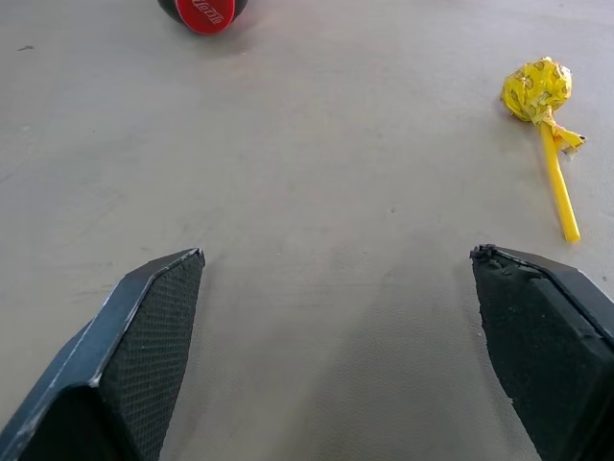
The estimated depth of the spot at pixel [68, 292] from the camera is 10.8 cm.
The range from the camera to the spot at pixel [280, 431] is 8.7 cm.
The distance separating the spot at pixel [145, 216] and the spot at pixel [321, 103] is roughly 8.4 cm.
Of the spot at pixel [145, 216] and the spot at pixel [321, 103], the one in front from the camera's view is the spot at pixel [145, 216].
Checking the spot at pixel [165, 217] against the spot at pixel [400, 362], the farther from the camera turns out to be the spot at pixel [165, 217].
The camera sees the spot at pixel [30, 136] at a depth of 14.5 cm.
